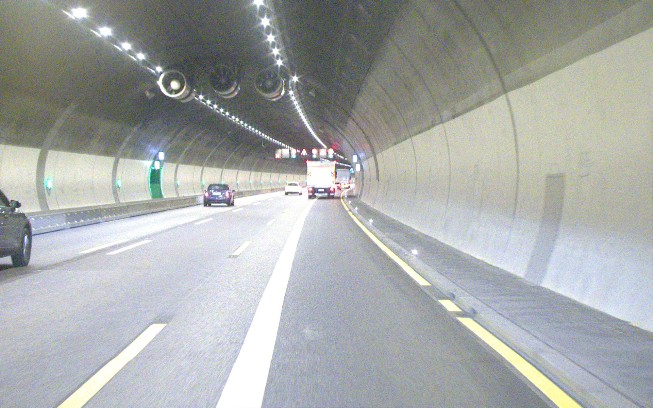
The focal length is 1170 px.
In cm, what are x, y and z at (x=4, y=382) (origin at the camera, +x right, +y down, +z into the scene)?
(-244, 139, 890)

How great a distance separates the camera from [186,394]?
336 inches

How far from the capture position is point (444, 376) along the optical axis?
31.0ft

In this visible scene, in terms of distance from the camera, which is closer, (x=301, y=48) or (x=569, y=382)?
(x=569, y=382)

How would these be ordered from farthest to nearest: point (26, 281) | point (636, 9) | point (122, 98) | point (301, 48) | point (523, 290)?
point (122, 98), point (301, 48), point (26, 281), point (523, 290), point (636, 9)

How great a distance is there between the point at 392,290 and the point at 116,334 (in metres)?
5.93

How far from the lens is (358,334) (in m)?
11.9

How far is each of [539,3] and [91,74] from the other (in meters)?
39.2

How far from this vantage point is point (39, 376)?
9206 mm

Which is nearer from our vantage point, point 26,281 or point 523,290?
point 523,290

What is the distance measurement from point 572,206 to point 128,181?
2506 inches

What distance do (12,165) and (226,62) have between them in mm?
17585

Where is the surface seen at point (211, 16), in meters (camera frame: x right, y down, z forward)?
(-4.56, -7.36, 47.01)

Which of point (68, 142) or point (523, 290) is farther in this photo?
point (68, 142)

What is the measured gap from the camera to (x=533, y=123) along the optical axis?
1892 cm

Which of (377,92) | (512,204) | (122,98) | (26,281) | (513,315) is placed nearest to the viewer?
(513,315)

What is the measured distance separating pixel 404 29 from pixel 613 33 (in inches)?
589

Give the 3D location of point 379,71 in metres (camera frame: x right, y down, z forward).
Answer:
(1.88, -4.31, 39.41)

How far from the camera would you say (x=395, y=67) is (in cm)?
3488

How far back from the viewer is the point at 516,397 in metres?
8.46

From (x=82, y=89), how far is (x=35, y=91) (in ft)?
22.0

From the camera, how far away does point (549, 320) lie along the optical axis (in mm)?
12513

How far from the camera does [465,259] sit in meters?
22.1
